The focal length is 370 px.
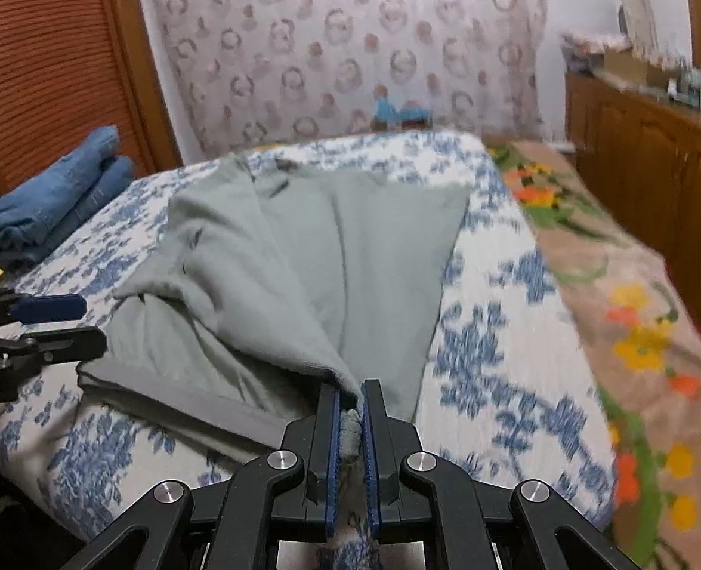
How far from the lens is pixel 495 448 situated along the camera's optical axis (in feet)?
0.399

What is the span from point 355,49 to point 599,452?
217.4 cm

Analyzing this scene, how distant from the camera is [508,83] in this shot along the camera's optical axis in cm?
169.8

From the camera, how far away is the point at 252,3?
5.314 ft

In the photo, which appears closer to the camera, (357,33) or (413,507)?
(413,507)

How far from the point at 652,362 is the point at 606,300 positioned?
146 mm

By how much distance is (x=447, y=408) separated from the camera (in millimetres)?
140

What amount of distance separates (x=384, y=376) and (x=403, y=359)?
0.013m

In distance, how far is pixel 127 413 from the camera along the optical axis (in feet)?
0.520

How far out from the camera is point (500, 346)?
0.525 feet

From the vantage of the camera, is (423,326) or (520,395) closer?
(520,395)

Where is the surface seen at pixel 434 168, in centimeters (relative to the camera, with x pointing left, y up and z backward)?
(-8.1, 11.4, -34.1)

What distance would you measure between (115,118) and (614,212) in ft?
7.179

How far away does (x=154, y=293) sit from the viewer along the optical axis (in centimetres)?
20.9

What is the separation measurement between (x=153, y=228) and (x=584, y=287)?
64.1 cm

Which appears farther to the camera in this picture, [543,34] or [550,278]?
[543,34]

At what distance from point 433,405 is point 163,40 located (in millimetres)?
2615

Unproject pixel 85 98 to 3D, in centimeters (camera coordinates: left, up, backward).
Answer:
(92.3, 66.1, -91.1)

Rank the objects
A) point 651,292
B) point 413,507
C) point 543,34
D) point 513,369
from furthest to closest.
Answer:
point 543,34
point 651,292
point 513,369
point 413,507

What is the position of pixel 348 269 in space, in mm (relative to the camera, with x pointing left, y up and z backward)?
(1, 9, -217)

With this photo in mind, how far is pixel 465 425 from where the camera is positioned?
0.433 feet

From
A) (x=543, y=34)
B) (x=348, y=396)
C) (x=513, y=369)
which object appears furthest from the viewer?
(x=543, y=34)

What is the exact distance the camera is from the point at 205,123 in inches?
83.69
